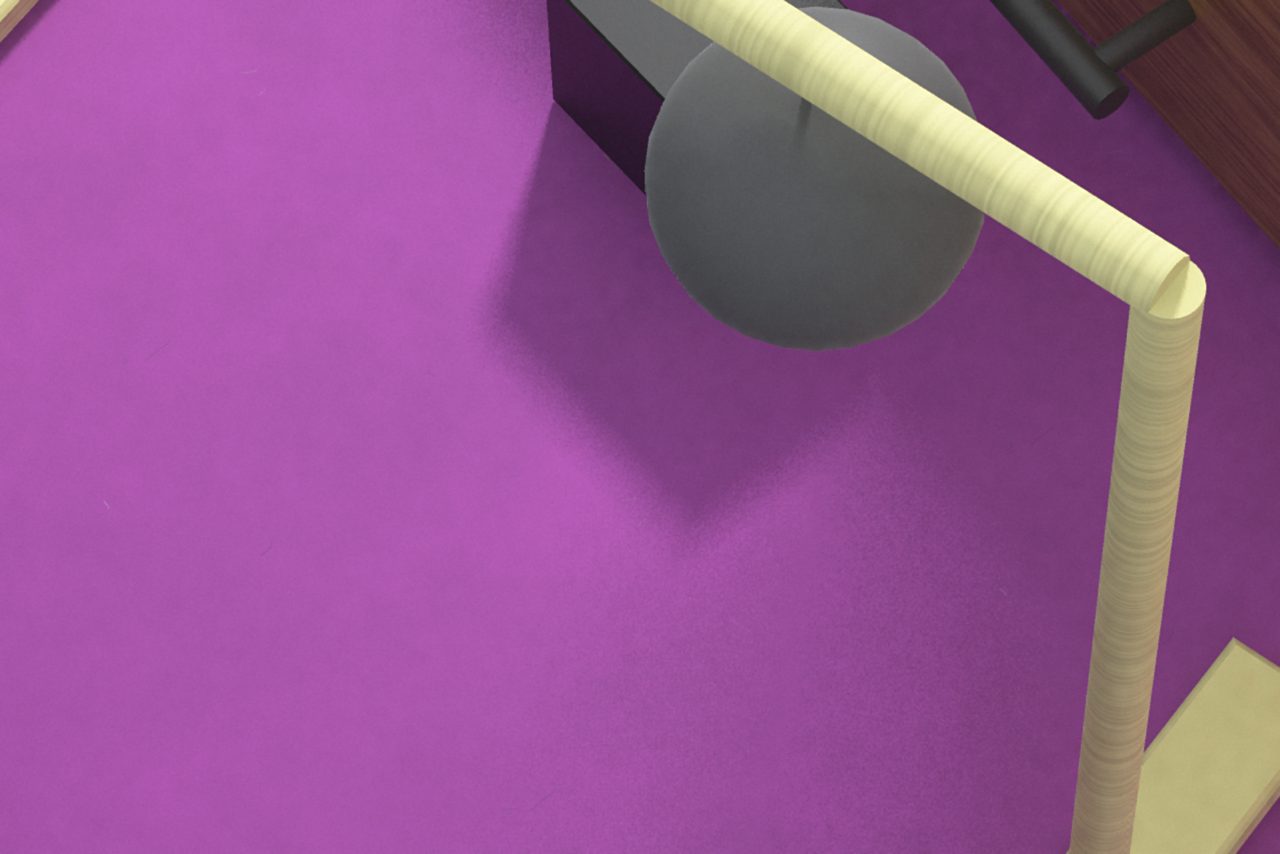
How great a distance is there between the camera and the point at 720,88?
113.9 centimetres

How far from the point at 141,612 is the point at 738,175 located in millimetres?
336

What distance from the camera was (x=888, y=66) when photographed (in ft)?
3.73

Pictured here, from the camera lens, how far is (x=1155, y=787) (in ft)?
4.54

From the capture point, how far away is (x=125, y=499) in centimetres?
143.8

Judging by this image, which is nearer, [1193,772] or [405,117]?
[1193,772]

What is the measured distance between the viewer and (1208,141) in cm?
144.4

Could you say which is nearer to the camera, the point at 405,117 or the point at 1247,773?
the point at 1247,773

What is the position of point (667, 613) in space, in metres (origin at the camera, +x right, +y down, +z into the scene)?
(0.007, 0.044, 1.421)

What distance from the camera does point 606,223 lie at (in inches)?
57.86

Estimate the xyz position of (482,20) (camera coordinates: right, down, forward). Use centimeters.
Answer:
(-3.9, -10.2, 149.7)

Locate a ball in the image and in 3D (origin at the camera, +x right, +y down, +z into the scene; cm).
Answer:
[802,201], at (3.1, -4.3, 112.8)

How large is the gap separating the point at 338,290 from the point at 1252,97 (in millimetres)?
229

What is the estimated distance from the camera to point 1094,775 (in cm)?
128.1

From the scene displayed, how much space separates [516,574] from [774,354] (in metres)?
0.09

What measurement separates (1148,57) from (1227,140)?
0.03 metres

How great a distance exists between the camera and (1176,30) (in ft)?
4.61
